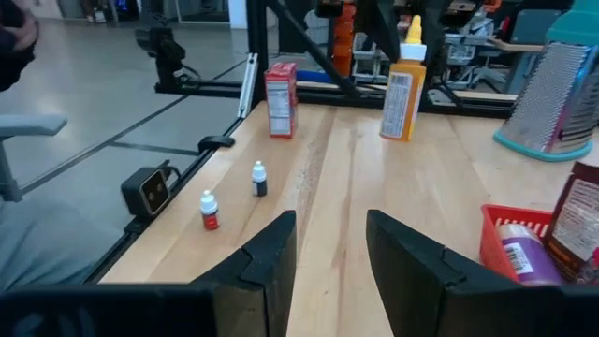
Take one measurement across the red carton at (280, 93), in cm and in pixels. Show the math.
Actual size ≈ 12.7 cm
Opposite edges: (280, 63), (282, 137)
Size in the image = √((282 − 280)² + (137 − 63)²) = 74 px
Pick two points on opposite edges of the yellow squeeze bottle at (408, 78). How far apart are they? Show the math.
Actual size ≈ 3.4 cm
Opposite edges: (390, 74), (423, 81)
Size in the image = √((423 − 390)² + (81 − 74)²) = 34 px
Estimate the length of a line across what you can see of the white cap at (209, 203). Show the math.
Actual size ≈ 2.6 cm
Opposite edges: (209, 190), (209, 213)
Size in the image = 213 − 190 = 23 px
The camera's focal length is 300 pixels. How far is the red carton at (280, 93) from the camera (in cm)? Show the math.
Distance = focal length × actual size / size in the image = 300 × 12.7 / 74 = 51.5 cm
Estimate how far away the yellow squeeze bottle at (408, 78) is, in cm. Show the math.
Distance = focal length × actual size / size in the image = 300 × 3.4 / 34 = 30.0 cm
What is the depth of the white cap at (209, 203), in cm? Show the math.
Distance = focal length × actual size / size in the image = 300 × 2.6 / 23 = 33.9 cm
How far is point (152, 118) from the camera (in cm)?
273.7
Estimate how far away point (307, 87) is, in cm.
75.5
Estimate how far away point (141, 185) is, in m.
0.340
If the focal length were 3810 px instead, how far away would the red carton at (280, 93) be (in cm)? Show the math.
Distance = focal length × actual size / size in the image = 3810 × 12.7 / 74 = 653.9 cm
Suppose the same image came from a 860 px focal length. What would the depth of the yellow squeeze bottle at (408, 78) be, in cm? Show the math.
Distance = focal length × actual size / size in the image = 860 × 3.4 / 34 = 86.0 cm
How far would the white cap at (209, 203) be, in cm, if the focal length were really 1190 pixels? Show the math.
Distance = focal length × actual size / size in the image = 1190 × 2.6 / 23 = 134.5 cm
